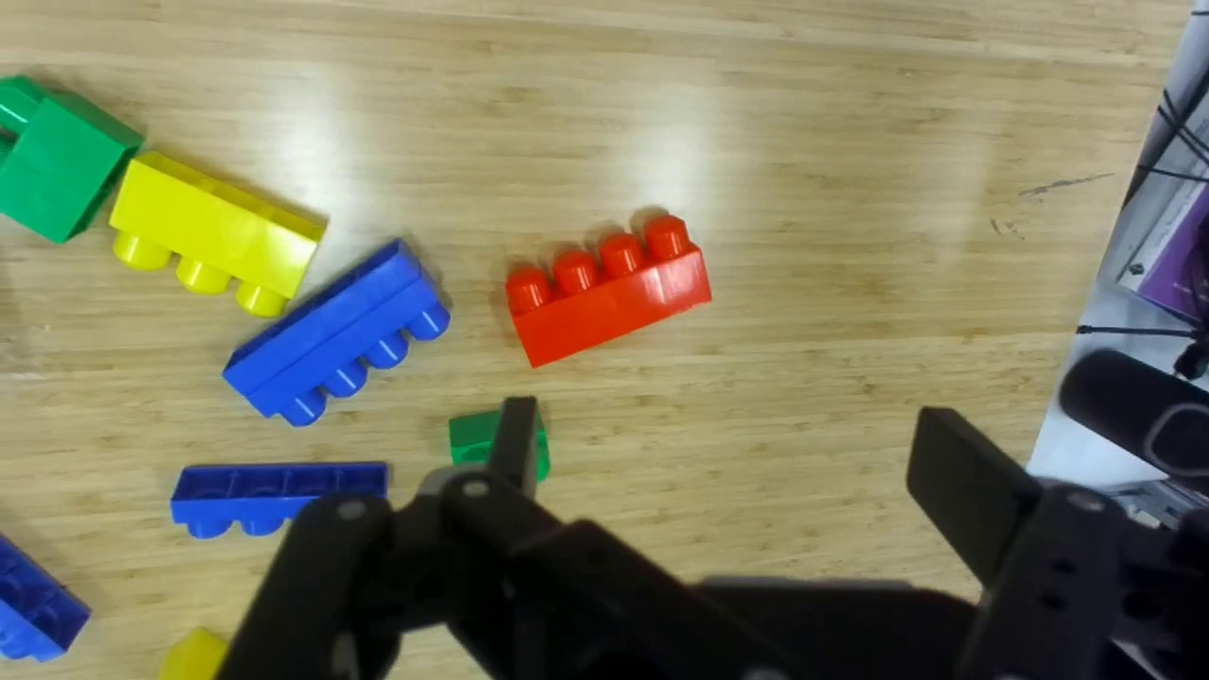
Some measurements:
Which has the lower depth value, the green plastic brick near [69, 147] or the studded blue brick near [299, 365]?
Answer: The green plastic brick
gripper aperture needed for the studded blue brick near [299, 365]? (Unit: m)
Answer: ~0.060 m
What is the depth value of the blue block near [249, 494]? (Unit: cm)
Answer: ~43.8 cm
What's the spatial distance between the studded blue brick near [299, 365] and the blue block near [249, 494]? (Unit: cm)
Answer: ~9.9 cm
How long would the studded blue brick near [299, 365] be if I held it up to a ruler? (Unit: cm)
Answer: ~12.9 cm
